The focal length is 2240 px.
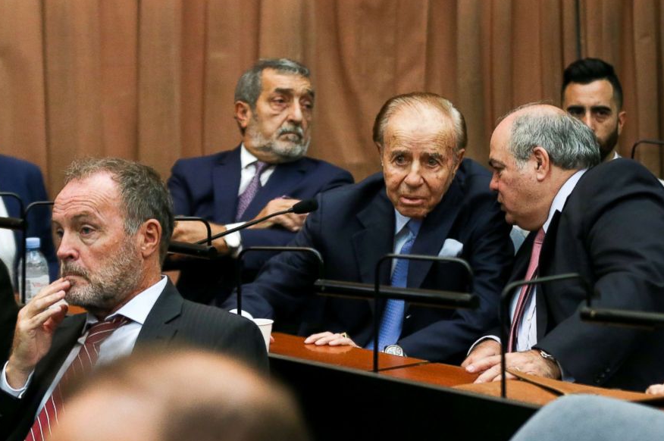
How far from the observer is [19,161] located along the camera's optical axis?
8.74m

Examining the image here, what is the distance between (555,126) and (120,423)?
16.5ft

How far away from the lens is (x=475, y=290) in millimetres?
6631

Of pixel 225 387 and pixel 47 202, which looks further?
pixel 47 202

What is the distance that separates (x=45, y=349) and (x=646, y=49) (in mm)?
5265

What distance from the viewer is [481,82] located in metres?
9.86

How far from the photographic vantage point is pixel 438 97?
739 cm

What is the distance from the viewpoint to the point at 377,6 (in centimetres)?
986

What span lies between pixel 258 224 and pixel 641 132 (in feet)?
7.32

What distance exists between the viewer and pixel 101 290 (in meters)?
5.13

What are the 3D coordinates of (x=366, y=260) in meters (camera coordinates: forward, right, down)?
(6.97, 0.11, 0.12)

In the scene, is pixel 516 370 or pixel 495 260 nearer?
pixel 516 370

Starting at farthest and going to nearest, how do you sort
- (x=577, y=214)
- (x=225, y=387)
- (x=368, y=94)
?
(x=368, y=94)
(x=577, y=214)
(x=225, y=387)

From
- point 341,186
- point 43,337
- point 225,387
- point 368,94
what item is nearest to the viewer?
point 225,387

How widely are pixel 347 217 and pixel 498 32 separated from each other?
2849mm

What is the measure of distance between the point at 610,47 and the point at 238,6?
1.63 metres

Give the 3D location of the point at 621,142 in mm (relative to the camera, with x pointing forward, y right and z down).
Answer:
(9898, 1280, -346)

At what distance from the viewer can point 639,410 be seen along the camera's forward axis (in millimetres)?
3200

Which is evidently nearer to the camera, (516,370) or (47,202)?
(516,370)

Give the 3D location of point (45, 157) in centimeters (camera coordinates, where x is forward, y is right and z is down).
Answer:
(942, -120, -26)

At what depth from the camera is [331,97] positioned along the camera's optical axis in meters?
9.95

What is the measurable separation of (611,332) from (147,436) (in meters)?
3.88

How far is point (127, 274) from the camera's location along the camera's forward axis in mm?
5193
